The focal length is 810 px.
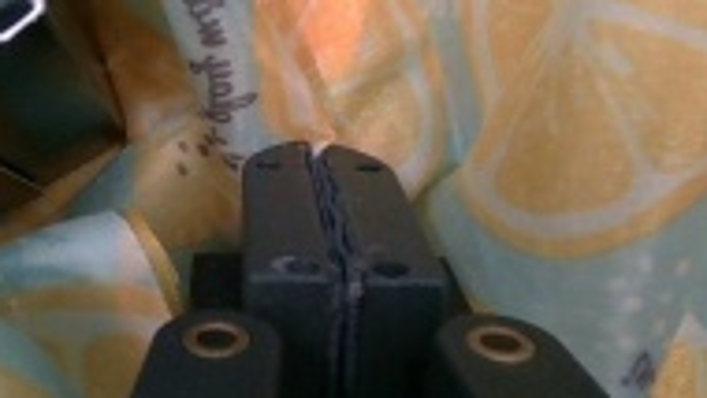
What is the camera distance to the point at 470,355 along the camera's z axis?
67 millimetres

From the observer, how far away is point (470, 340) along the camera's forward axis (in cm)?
7.0

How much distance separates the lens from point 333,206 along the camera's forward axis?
0.086m

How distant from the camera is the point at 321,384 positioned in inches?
3.00

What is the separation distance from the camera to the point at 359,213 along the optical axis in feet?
0.271

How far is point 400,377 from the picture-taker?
0.076 m

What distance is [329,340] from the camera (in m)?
0.075

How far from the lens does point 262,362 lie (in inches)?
2.55

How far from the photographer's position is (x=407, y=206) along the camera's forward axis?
86 millimetres

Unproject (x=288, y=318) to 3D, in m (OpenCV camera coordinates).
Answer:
(-0.006, 0.011, 0.073)
